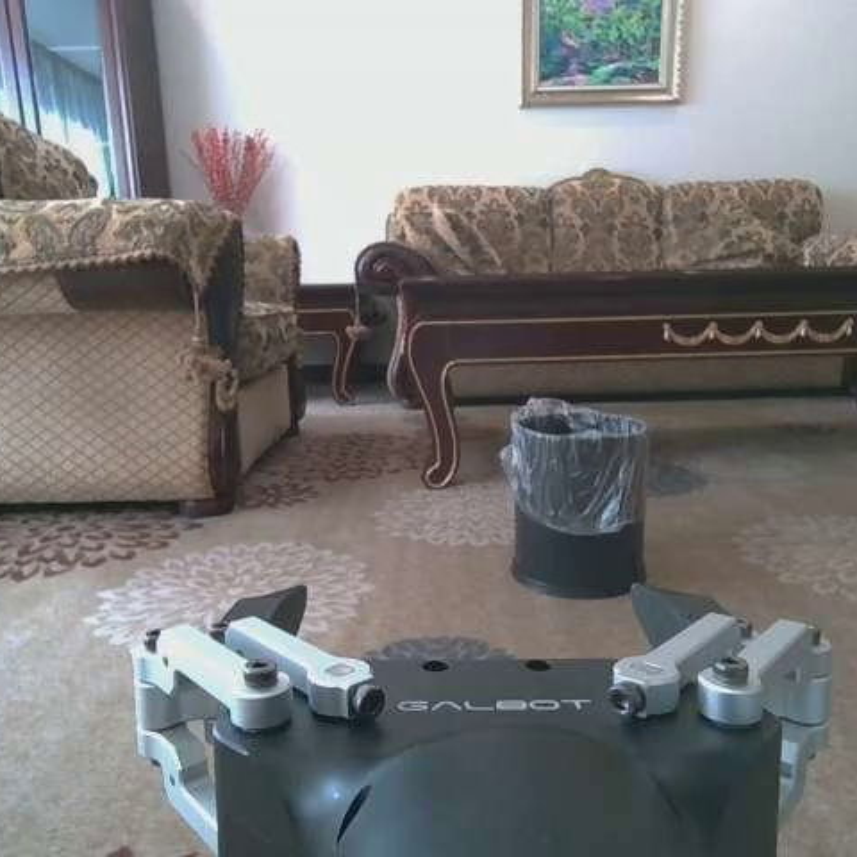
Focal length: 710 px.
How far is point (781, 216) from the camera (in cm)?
324.2
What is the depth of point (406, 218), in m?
3.229
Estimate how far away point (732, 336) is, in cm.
165.0
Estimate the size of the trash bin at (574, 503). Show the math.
True size ≈ 32.6 cm
Edges: (574, 406), (574, 597)
Size in pixels = 597 − 406 = 191 px
